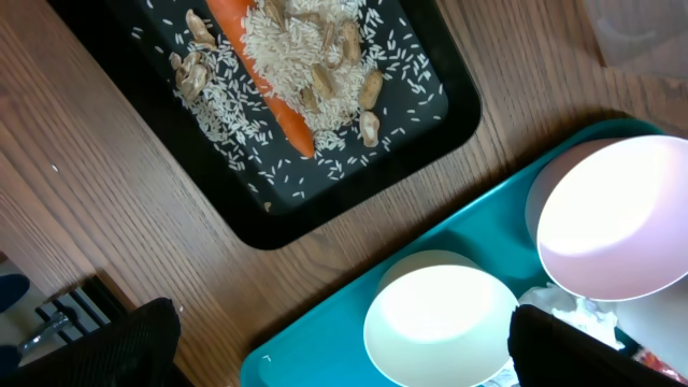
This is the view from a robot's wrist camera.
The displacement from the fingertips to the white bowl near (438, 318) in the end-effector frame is 8.3cm to the right, 16.2cm down and 15.8cm forward.
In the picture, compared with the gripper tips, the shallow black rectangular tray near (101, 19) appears higher.
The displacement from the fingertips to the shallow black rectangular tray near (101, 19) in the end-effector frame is 16.4cm to the left, 7.5cm up and 18.9cm forward.
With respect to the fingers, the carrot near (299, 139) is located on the left.
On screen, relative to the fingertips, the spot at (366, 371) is lower.
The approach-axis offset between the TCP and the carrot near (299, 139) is 17.0cm.
